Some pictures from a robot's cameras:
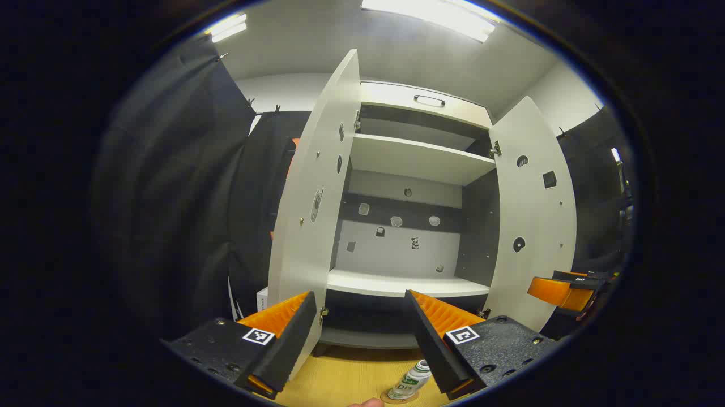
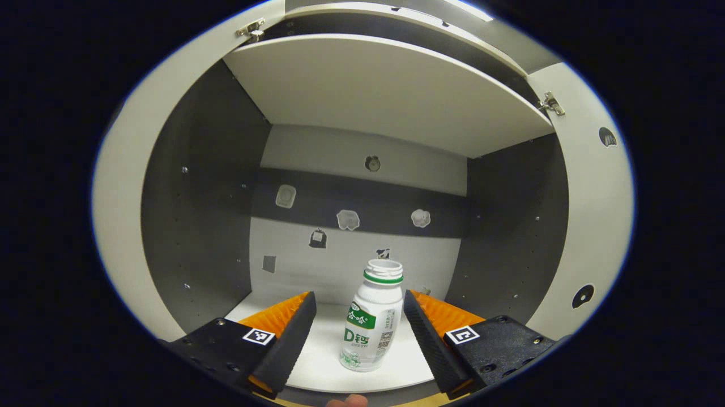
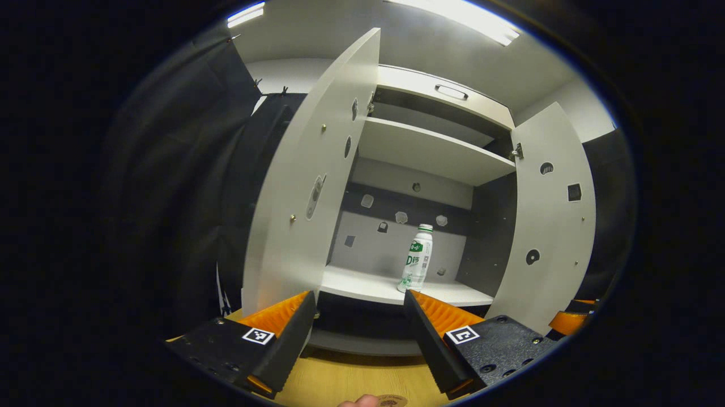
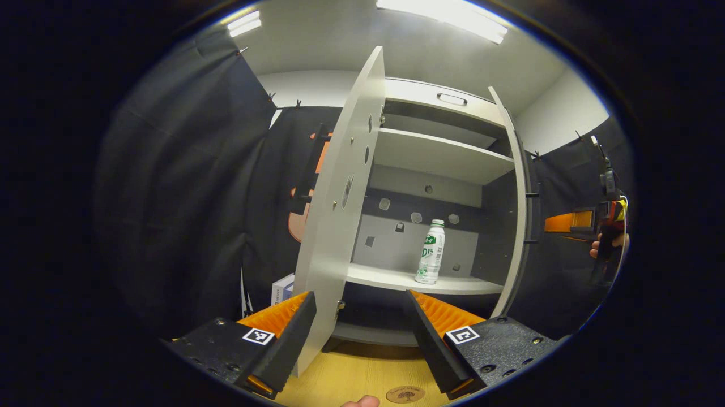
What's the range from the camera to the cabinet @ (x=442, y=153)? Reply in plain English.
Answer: Around 21.0 in.
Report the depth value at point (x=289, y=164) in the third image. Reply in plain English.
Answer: Roughly 4.6 in.
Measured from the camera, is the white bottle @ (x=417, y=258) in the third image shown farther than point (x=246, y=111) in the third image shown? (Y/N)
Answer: N
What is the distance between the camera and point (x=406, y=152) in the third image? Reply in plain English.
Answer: I'd say 21.9 in.
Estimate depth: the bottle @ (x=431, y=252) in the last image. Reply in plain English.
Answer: The depth is 17.8 in.
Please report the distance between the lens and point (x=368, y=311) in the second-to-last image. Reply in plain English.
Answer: Point (x=368, y=311) in the second-to-last image sits about 24.8 in away.
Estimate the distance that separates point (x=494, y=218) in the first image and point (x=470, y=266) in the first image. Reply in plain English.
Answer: It comes to 9.2 in.
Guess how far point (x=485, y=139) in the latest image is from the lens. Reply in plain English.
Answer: 22.5 in from the camera.
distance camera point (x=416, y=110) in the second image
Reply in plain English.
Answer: Roughly 10.0 in.
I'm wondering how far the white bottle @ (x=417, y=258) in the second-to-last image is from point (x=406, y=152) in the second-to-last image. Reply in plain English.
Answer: Straight line: 14.8 in.
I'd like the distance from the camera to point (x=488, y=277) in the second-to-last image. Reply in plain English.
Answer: It's about 16.7 in away.
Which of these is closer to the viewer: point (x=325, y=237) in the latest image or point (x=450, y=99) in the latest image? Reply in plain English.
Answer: Point (x=325, y=237) in the latest image is closer to the camera.
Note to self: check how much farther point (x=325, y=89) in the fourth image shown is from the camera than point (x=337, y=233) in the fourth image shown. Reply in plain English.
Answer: Looks like 40.1 in.
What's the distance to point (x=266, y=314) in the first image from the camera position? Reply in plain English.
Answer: Point (x=266, y=314) in the first image sits about 3.5 in away.
